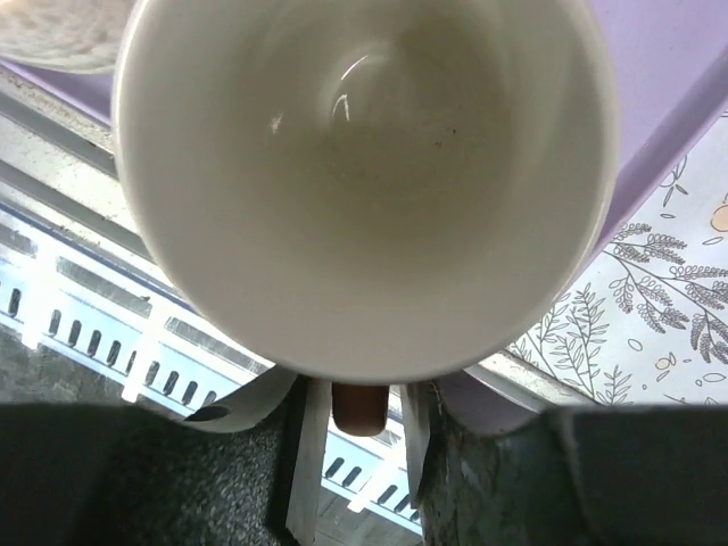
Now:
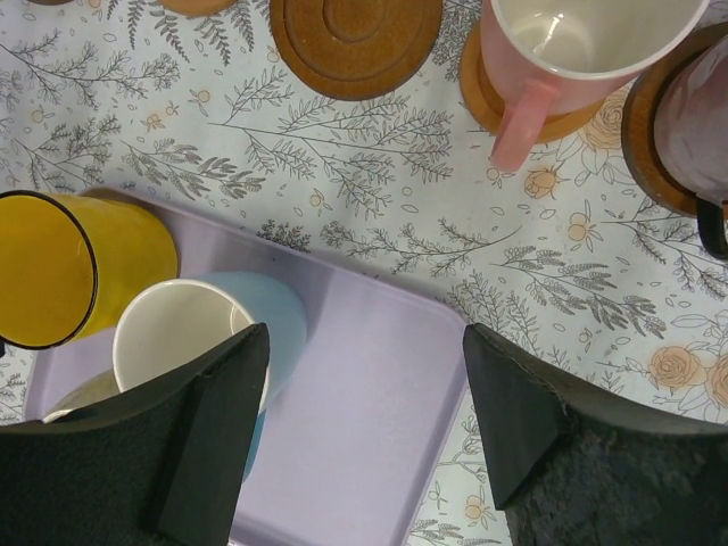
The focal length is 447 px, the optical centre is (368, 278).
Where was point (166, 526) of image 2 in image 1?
on the gripper
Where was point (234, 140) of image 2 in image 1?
out of view
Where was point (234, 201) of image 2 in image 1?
out of view
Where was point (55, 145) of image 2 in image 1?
out of view
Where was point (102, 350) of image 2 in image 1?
out of view
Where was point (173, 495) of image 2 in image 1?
on the gripper
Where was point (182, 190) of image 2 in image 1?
out of view
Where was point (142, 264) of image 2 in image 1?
out of view
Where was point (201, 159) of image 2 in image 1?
out of view
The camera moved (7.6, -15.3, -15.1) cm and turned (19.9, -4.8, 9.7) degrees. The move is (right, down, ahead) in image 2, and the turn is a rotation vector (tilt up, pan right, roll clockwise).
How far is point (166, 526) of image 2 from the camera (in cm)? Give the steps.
Same point in image 1: it moves with the camera, so can't triangulate
Estimated depth ≈ 7.6 cm
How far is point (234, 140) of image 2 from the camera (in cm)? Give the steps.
Same point in image 1: out of view, so can't triangulate
Estimated depth ≈ 30.6 cm
